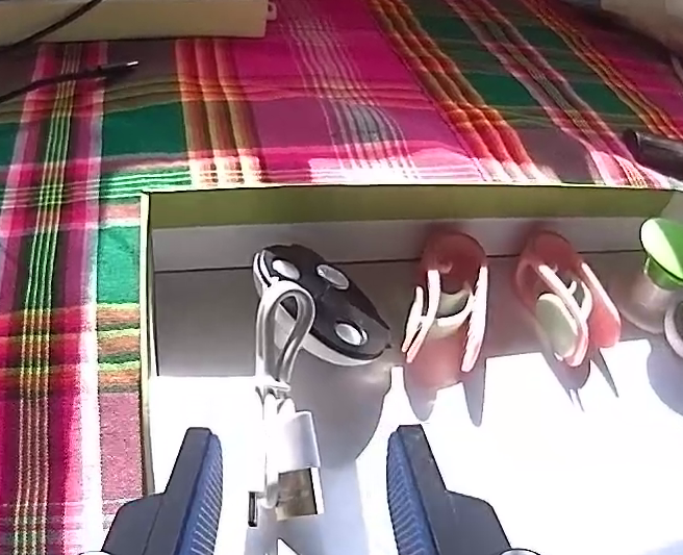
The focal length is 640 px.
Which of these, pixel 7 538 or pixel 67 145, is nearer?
pixel 7 538

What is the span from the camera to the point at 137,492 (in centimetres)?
15.7

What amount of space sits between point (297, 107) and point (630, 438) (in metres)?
0.199

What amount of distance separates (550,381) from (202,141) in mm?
168

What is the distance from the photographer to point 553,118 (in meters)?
0.334

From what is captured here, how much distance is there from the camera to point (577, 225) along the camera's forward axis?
237 mm

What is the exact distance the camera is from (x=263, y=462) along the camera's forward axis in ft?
0.544

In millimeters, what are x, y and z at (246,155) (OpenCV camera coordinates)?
(-39, -50, 259)

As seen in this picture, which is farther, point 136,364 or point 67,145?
point 67,145

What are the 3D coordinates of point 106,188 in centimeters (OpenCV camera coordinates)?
(-9.0, -3.4, 23.5)

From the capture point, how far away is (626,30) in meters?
0.450

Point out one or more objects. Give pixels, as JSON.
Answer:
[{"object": "USB cable", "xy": [288, 407]}]

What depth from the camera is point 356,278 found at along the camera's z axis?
8.55 inches

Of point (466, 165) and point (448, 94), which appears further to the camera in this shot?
point (448, 94)

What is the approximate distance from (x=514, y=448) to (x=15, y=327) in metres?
0.160

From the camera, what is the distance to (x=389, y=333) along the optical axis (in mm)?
205

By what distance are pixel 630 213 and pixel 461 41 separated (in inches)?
7.67

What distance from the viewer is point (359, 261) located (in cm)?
22.1
